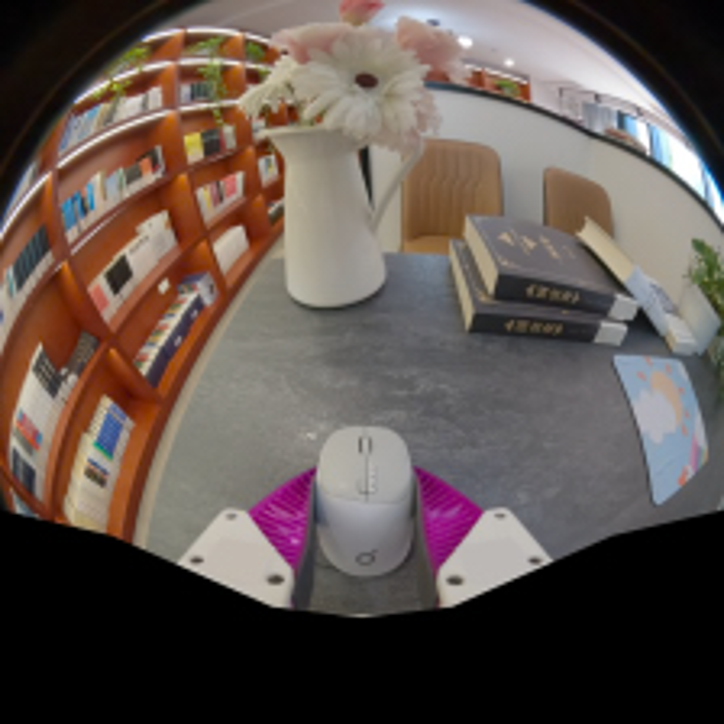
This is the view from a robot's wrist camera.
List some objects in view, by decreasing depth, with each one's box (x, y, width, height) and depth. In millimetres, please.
- brown leather chair: [401, 139, 103, 116], 905 mm
- white pitcher vase: [262, 126, 161, 181], 285 mm
- thick black book: [449, 239, 178, 107], 261 mm
- thick black book: [462, 213, 178, 107], 258 mm

